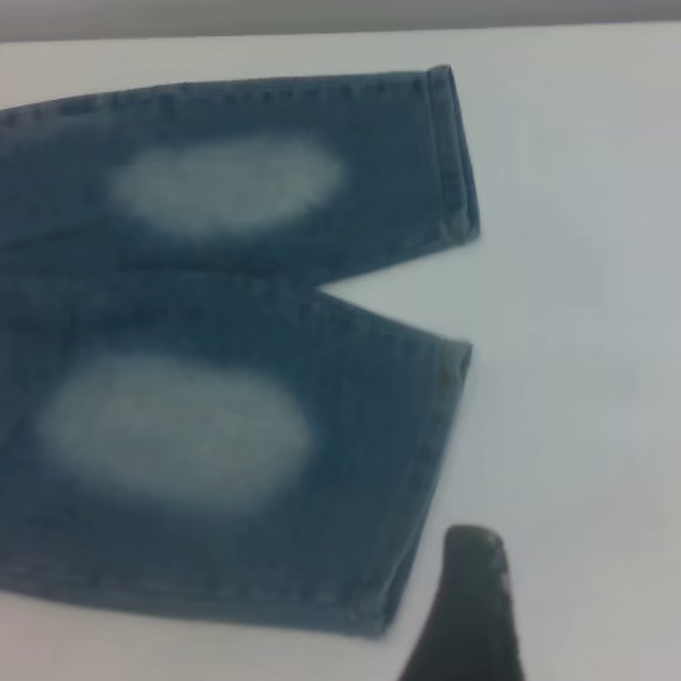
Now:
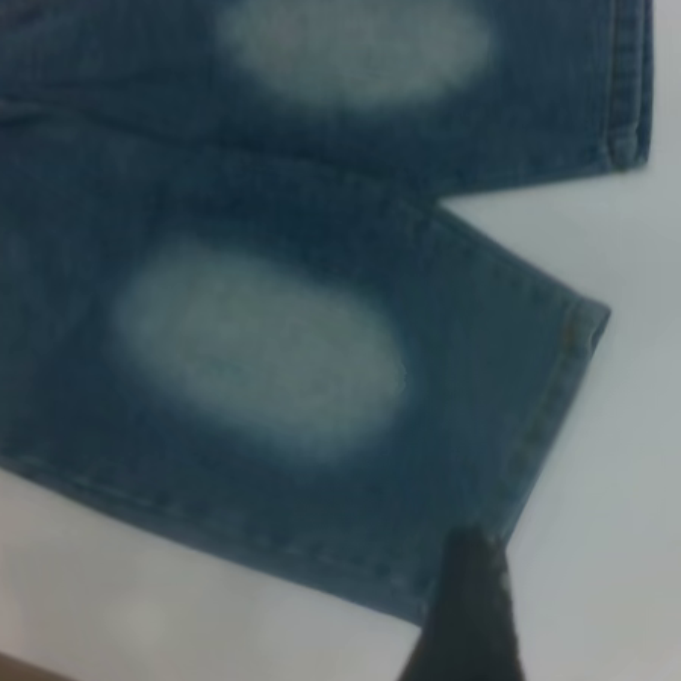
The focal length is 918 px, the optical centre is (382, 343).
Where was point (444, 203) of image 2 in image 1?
[321, 288]
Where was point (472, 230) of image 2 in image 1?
[347, 306]
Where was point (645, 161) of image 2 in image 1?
[478, 232]
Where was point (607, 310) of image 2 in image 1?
[469, 345]
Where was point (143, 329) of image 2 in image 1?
[65, 433]
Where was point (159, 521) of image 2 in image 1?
[96, 594]
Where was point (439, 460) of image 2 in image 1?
[346, 491]
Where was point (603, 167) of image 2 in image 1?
[445, 242]
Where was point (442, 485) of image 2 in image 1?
[352, 510]
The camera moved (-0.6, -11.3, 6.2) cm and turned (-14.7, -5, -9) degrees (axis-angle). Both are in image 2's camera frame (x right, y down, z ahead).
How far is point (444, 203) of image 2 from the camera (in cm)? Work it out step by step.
In image 1: (321, 288)
Lens distortion: small
Corrected for the turn = (321, 288) rotated by (14.7, 5, 9) degrees = (429, 41)
Parallax in y = 41 − 203 = -162 px
Pixels from centre = 41 − 343 = -302 px
Depth = (focal length × move down − pixels from centre × move ahead) / parallax = (918 × (-11.3) − (-302) × 6.2) / (-162) = (-10373.4 − (-1872.4)) / (-162) = -8501 / (-162) = 52.5 cm
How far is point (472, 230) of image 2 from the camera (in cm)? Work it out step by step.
In image 1: (347, 306)
Lens distortion: small
Corrected for the turn = (347, 306) rotated by (14.7, 5, 9) degrees = (453, 64)
Parallax in y = 64 − 230 = -166 px
Pixels from centre = 64 − 343 = -279 px
Depth = (focal length × move down − pixels from centre × move ahead) / parallax = (918 × (-11.3) − (-279) × 6.2) / (-166) = (-10373.4 − (-1729.8)) / (-166) = -8643.6 / (-166) = 52.1 cm
